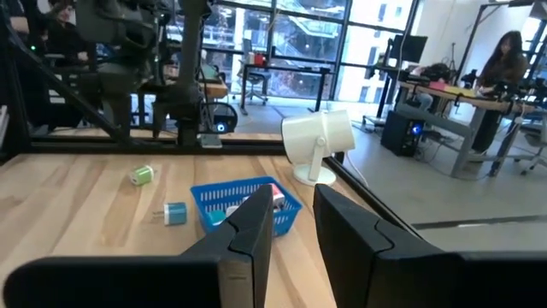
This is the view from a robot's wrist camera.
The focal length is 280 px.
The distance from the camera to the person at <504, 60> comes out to two hundred ninety-four centimetres.
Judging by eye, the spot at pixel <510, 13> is three hundred twenty-eight centimetres from the camera.
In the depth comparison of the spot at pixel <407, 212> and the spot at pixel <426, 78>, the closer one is the spot at pixel <407, 212>.
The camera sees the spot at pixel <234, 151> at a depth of seventy-four centimetres.
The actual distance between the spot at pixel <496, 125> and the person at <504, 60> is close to seventy-two centimetres.
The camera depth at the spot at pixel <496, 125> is two hundred eighty-six centimetres.
